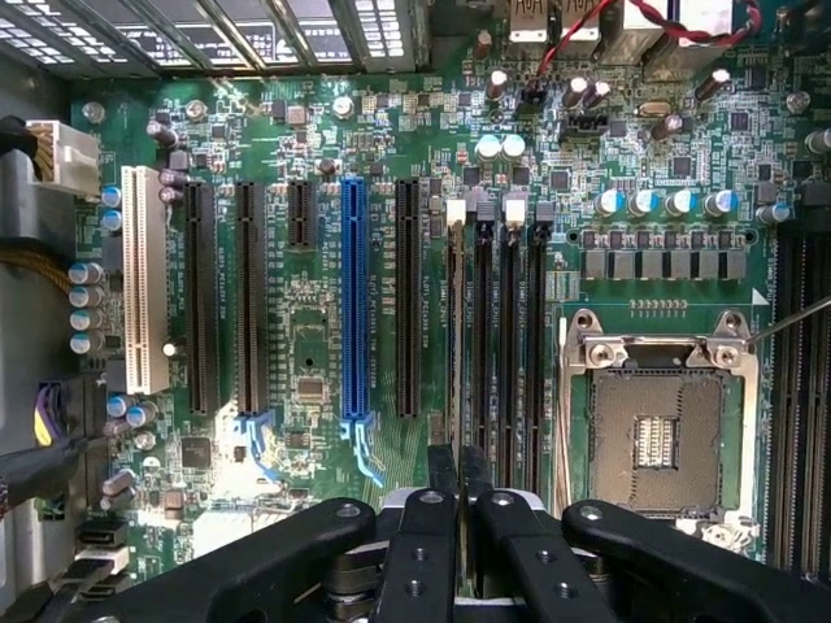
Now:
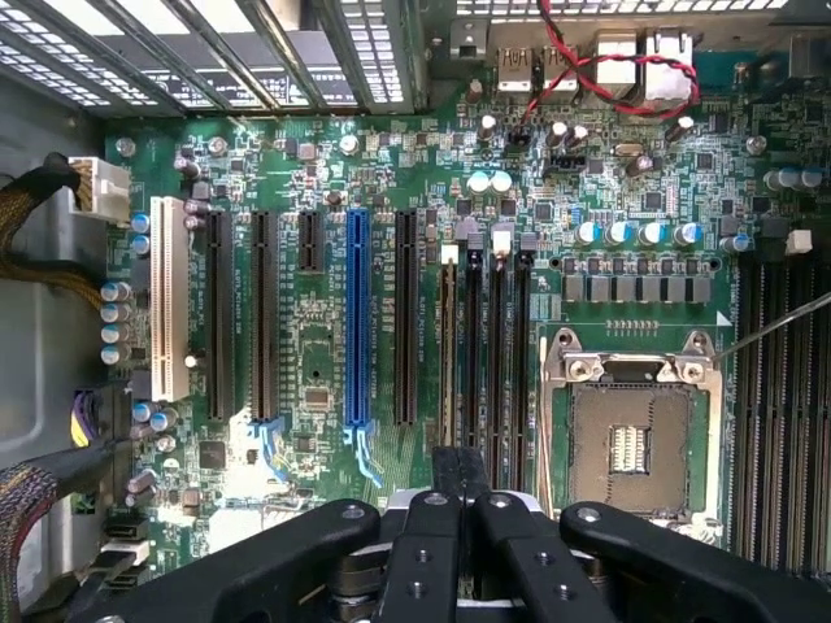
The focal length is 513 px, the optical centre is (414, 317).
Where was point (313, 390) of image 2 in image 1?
[306, 380]
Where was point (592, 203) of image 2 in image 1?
[614, 169]
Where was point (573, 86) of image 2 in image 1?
[594, 35]
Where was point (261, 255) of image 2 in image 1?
[246, 230]
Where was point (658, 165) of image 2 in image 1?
[688, 126]
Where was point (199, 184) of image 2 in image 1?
[176, 153]
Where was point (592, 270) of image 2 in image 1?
[614, 244]
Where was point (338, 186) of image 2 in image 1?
[331, 153]
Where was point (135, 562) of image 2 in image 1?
[113, 571]
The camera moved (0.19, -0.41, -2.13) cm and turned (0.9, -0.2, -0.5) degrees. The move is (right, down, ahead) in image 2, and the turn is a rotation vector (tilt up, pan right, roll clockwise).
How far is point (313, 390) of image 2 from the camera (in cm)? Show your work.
Same point in image 1: (306, 380)
Lens distortion: small
Without the rotation = (306, 380) rotated by (-0.9, 0.2, 0.5) degrees = (307, 387)
Shift in x = 307 - 313 = -6 px, too small to triangulate
Estimated depth ≈ 22.3 cm
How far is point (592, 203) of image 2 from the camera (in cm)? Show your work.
Same point in image 1: (614, 169)
Lens distortion: small
Without the rotation = (614, 169) rotated by (-0.9, 0.2, 0.5) degrees = (616, 179)
Shift in x = 616 - 592 = 24 px
Pixels from centre = 616 - 414 = 202 px
Depth = (focal length × move right - pixels from centre × move ahead) / shift = (513 × 0.19 - 202 × (-2.13)) / 24 = (97.47 - (-430.26)) / 24 = 527.73 / 24 = 22.0 cm
